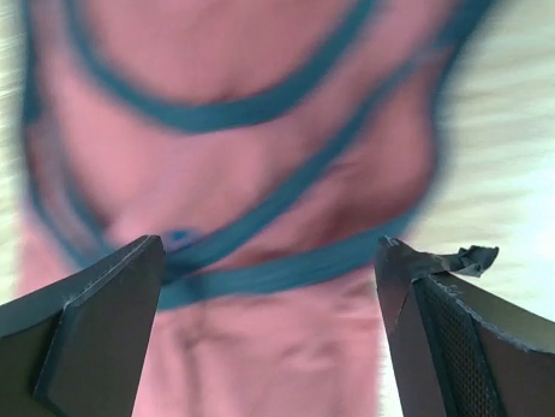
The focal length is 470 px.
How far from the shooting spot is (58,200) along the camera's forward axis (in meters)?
0.310

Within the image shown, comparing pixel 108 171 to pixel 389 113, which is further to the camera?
pixel 108 171

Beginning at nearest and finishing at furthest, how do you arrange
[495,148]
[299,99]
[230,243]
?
[495,148], [299,99], [230,243]

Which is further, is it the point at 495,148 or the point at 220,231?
the point at 220,231

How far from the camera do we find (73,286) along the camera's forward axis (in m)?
0.099

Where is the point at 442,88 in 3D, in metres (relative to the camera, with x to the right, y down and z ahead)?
(0.082, -0.060, 0.231)

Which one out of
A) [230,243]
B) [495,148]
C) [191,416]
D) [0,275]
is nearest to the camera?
[495,148]

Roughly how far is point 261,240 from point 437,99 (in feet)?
0.401

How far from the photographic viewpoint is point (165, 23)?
0.268 metres

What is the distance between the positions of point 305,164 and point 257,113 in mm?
39

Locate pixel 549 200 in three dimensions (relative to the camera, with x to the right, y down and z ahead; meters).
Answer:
(0.131, -0.004, 0.226)

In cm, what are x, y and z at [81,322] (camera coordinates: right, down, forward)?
(-3.7, 2.2, 9.0)

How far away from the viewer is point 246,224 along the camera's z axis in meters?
0.273

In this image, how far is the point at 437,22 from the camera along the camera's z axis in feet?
0.745

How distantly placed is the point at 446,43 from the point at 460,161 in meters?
0.058

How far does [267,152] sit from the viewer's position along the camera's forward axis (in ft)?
0.863

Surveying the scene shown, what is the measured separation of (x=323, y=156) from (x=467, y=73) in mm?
83

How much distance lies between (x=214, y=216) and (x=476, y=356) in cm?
21.3

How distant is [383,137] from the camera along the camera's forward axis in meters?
0.243

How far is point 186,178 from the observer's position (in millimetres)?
280

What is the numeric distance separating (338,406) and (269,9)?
0.227 m

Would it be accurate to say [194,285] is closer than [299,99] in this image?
No

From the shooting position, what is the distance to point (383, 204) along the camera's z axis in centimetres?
24.9
